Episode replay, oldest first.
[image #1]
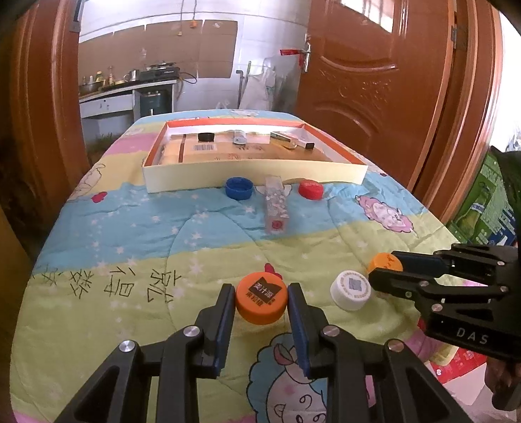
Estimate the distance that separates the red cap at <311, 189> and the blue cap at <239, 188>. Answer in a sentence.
They're about 0.082 meters apart.
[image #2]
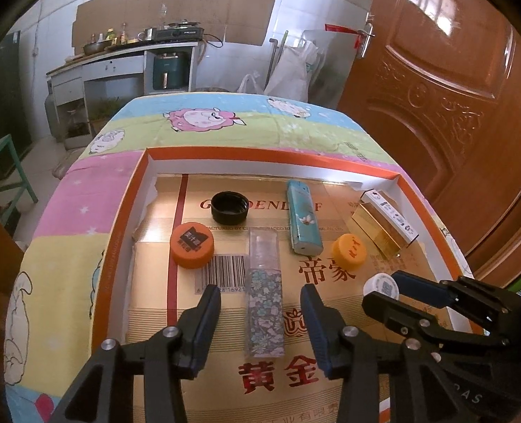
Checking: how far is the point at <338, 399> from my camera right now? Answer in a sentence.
I'd say 0.089 meters.
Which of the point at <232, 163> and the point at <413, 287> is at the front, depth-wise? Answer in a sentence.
It's the point at <413, 287>.
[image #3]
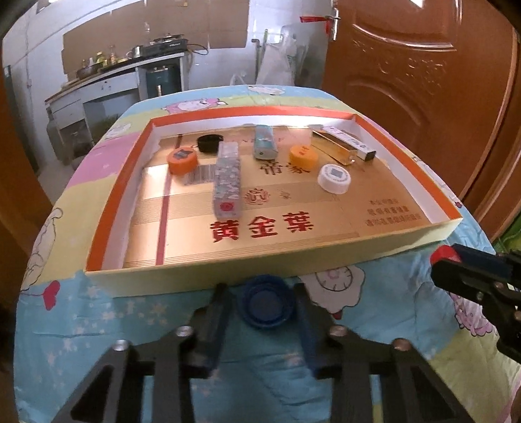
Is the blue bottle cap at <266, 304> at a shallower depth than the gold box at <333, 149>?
yes
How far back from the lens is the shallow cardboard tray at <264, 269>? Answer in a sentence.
The depth is 0.116 meters.
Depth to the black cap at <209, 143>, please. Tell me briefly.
Estimated at 0.220 meters.
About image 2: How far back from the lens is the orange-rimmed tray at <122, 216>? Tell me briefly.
Around 0.127 meters.
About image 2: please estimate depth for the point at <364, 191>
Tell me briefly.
Looks like 0.226 meters.
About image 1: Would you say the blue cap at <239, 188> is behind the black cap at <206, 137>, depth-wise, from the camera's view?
no
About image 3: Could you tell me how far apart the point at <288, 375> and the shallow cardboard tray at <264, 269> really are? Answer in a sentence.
I get 0.061 meters.
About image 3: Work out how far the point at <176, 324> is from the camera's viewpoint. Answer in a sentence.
The depth is 0.105 meters.
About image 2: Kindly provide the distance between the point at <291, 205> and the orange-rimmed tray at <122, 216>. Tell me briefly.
Around 0.132 meters.
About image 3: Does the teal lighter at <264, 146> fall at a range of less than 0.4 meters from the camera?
yes
